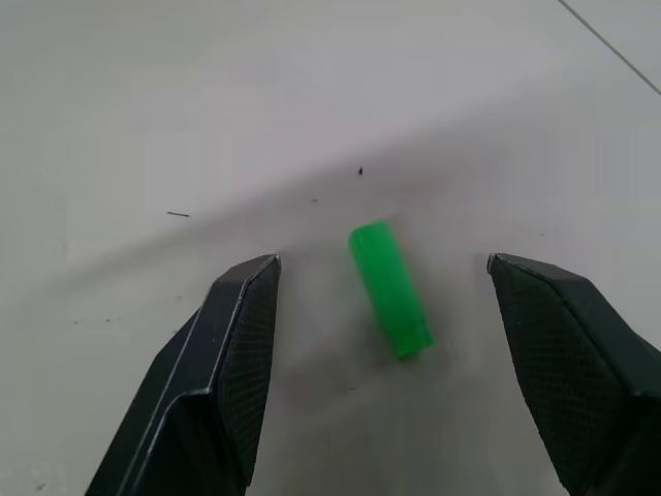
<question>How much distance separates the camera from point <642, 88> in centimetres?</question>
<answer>14.8 cm</answer>
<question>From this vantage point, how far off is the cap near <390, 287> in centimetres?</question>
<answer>9.8 cm</answer>
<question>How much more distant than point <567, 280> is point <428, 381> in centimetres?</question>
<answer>2.7 cm</answer>
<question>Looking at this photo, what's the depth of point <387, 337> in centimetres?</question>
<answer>9.6 cm</answer>
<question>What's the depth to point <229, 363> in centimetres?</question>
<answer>6.3 cm</answer>
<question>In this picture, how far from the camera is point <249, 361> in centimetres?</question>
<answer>7.1 cm</answer>
